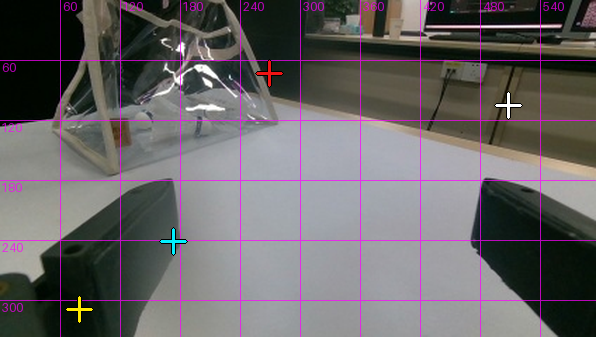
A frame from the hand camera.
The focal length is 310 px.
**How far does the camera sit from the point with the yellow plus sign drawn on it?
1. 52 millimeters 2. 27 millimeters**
1

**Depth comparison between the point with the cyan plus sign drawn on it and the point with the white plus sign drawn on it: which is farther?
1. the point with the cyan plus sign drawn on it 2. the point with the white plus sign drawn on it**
2

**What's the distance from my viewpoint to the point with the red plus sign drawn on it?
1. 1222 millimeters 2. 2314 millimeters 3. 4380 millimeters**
1

